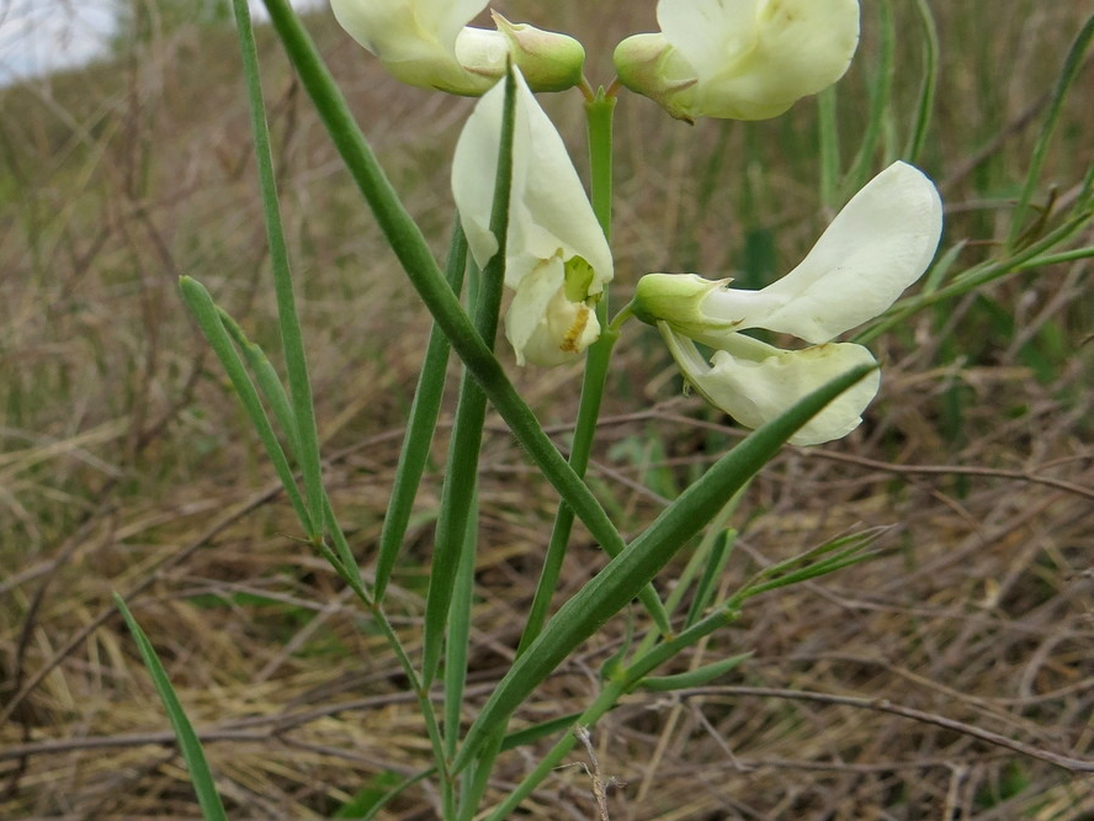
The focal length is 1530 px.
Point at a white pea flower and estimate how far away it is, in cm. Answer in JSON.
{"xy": [801, 310], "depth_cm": 13.5}
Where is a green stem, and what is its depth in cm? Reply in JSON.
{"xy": [588, 379], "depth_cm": 14.1}
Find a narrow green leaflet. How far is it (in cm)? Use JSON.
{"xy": [408, 231], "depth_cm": 11.8}
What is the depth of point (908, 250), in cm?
13.3
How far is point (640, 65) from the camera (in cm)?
14.1
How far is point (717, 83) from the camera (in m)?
0.140
